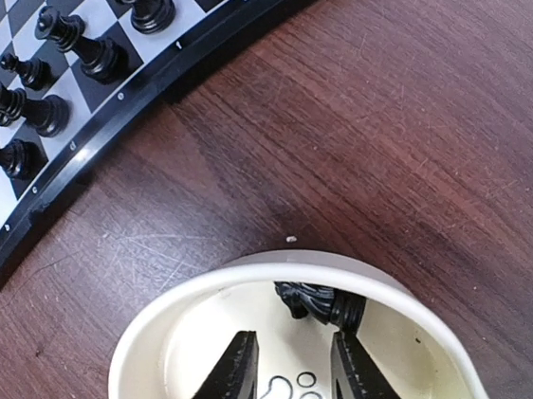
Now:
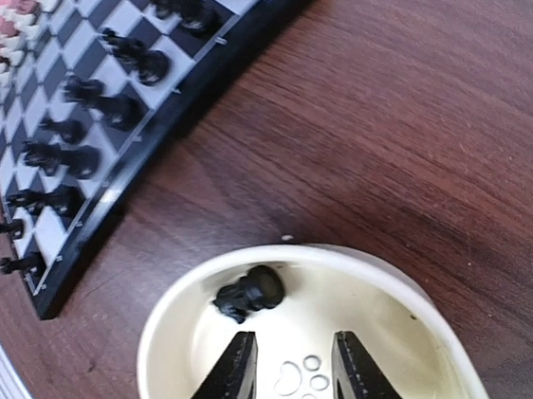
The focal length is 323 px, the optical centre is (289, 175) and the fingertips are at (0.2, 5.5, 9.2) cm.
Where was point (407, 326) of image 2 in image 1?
[411, 347]
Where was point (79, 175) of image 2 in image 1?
[42, 132]
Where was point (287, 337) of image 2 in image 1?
[280, 351]
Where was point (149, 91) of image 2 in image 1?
[142, 39]
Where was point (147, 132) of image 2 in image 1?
[133, 89]
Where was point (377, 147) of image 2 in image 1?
[404, 154]
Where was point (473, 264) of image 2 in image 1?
[478, 289]
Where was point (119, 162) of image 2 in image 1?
[93, 121]
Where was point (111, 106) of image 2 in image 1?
[93, 51]
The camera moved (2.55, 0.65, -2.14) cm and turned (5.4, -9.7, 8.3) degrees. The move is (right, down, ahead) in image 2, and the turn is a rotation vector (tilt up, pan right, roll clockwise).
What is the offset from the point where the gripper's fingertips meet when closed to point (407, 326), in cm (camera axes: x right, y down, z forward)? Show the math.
In image 1: (411, 347)
Lens distortion: too large to triangulate
Depth by eye ≈ 10.6 cm
Right of the camera ≈ 4.4 cm
Down from the camera ≈ 5.6 cm
From the fingertips = (right, down, depth) - fingertips = (4.4, 5.6, 10.6) - (0.2, 5.5, 9.2) = (4.2, 0.1, 1.4) cm
If I closed now, would that point be between the fingertips? maybe
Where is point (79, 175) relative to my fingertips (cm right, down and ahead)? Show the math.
In image 1: (42, 132)
Lens distortion: too large to triangulate
Depth by eye ≈ 15.0 cm
Right of the camera ≈ -11.5 cm
Down from the camera ≈ 0.0 cm
From the fingertips = (right, down, depth) - fingertips = (-11.5, 0.0, 15.0) - (0.2, 5.5, 9.2) = (-11.7, -5.5, 5.8) cm
If I closed now, would that point be between the fingertips? no
